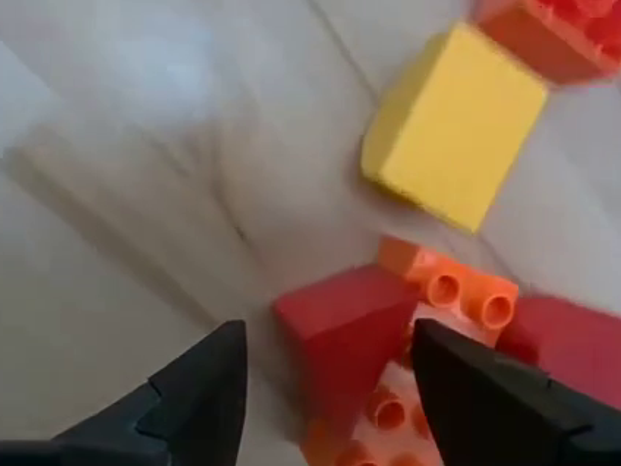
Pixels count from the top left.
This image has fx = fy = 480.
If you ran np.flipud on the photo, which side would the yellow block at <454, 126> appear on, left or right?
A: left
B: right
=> B
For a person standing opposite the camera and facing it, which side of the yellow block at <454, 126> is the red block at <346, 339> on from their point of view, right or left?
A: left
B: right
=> B
